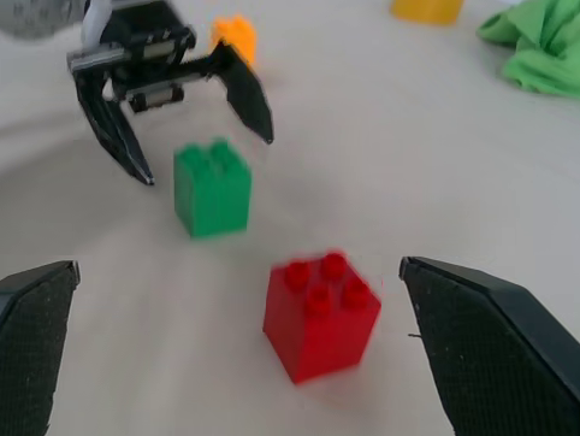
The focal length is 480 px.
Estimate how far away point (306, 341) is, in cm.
16.8
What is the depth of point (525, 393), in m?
0.066
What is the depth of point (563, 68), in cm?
42.0
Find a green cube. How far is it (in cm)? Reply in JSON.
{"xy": [212, 176], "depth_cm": 22.9}
